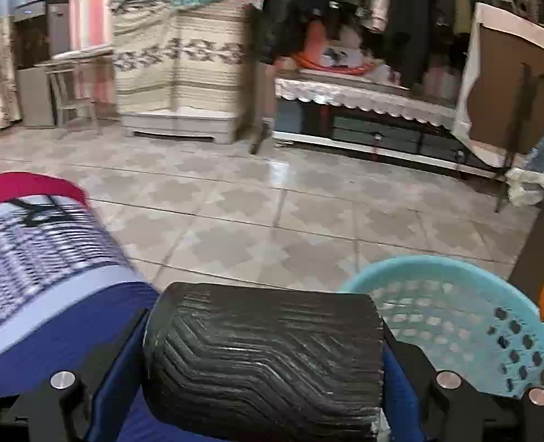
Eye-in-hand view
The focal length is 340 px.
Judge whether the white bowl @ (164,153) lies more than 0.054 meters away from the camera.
This image doesn't seem to have a white bowl in it.
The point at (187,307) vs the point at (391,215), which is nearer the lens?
The point at (187,307)
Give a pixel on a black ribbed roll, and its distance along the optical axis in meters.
(263,364), 0.08 meters
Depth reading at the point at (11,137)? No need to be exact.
About 1.97 meters
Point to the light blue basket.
(527,317)
